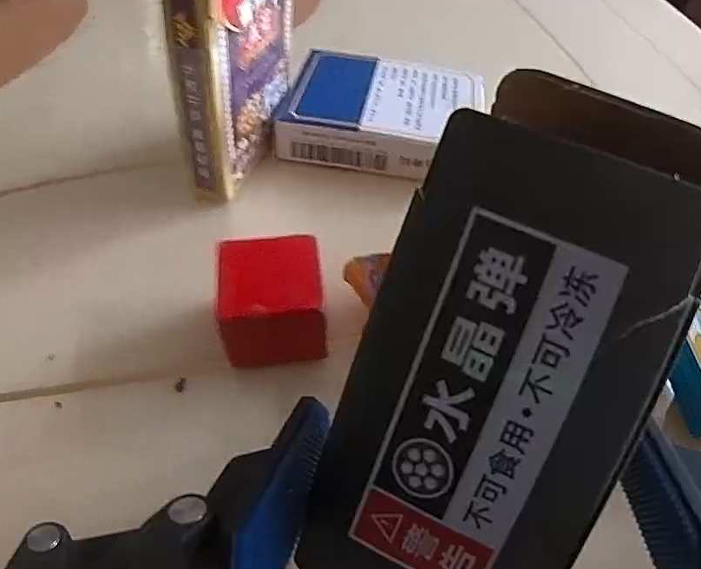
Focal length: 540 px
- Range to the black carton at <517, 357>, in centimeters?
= 7.8
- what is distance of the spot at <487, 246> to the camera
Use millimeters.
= 82
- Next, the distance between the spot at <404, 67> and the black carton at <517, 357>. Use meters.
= 0.191
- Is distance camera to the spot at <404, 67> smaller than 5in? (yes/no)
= No.
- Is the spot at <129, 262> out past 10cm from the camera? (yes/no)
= Yes.
